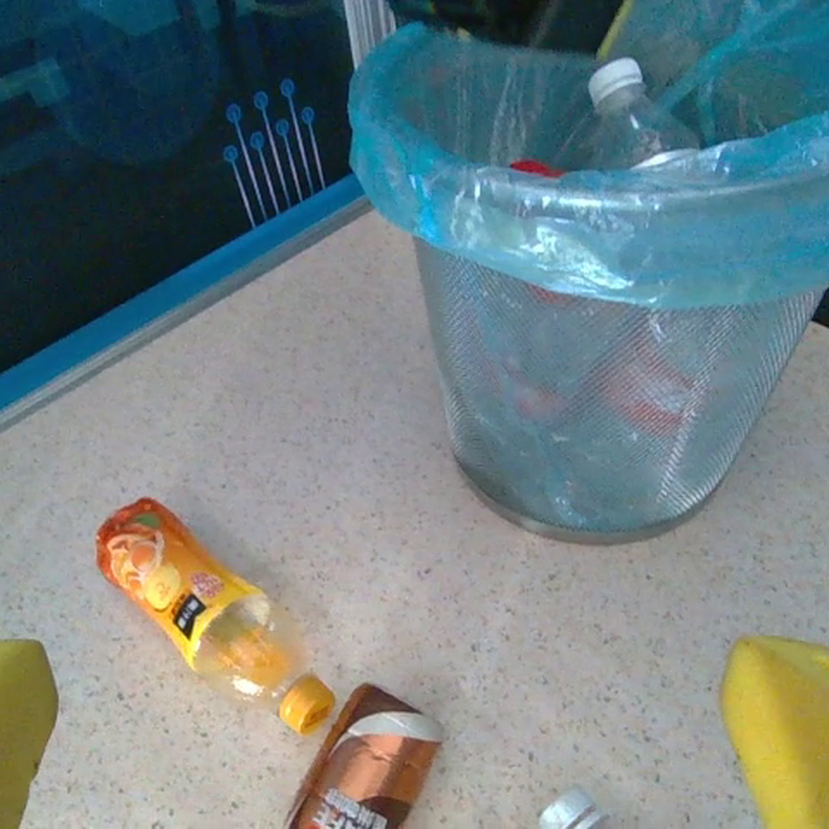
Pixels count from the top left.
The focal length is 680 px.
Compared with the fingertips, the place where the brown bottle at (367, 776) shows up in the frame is lower.
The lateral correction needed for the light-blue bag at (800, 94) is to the right.
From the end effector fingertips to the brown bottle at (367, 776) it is 288 millimetres.
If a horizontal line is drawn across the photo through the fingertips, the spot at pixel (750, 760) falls below it.
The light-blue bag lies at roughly 380 millimetres from the camera.
